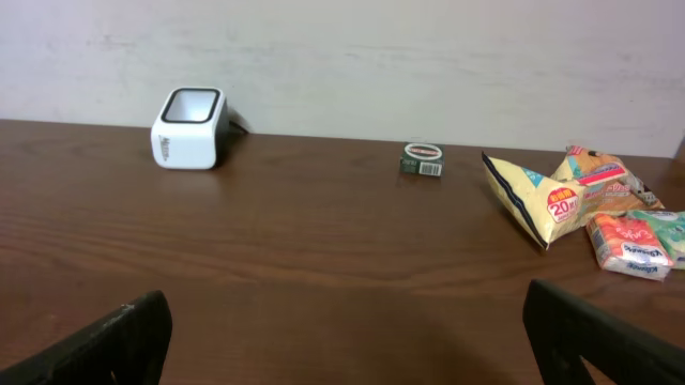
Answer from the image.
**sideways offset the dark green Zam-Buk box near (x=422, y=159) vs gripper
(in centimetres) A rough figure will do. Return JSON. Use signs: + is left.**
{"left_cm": -12}

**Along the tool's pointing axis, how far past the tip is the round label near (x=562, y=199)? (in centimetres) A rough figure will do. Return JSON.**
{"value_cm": 26}

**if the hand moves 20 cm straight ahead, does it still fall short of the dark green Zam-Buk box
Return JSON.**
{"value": true}

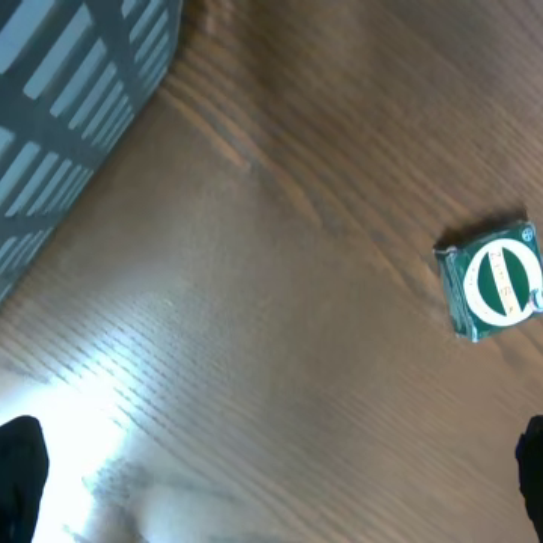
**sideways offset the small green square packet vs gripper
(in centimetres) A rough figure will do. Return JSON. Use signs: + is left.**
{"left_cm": -14}

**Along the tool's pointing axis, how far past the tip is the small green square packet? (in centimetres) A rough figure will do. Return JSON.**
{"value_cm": 21}

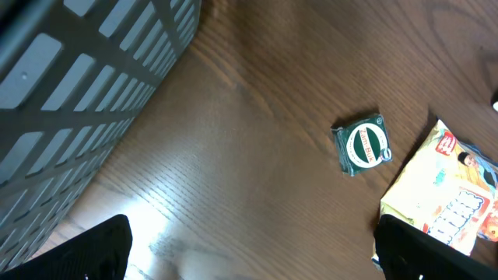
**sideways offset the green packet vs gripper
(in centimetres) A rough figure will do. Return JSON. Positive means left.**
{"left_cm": -14}

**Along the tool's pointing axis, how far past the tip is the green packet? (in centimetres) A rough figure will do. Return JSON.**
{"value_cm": 21}

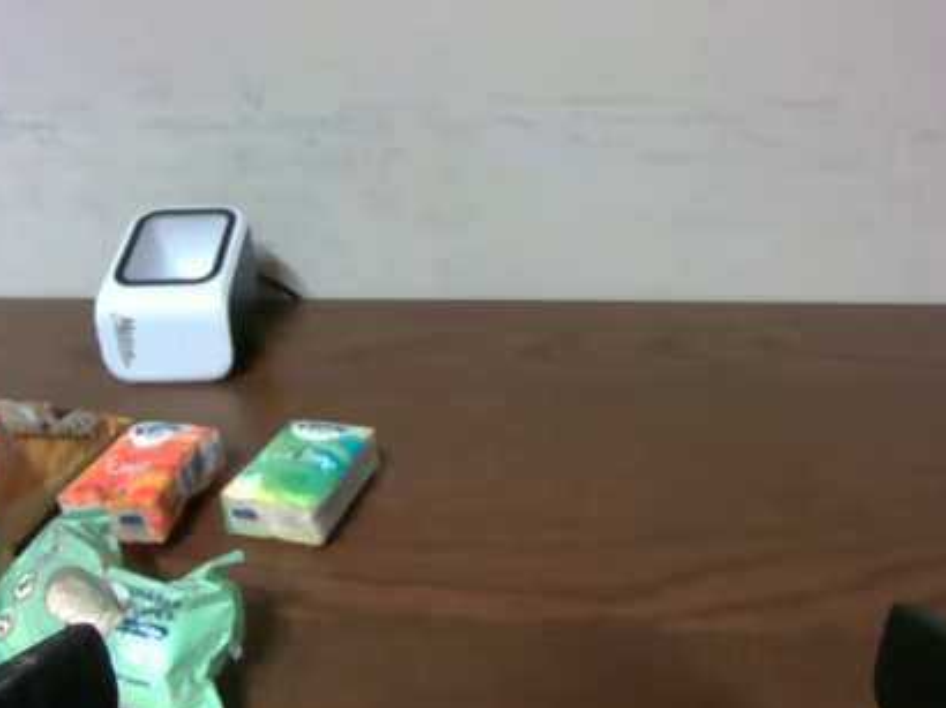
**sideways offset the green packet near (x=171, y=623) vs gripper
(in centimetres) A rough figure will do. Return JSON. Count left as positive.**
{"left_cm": 11}

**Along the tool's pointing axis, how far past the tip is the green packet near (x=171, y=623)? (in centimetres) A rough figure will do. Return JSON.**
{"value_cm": 14}

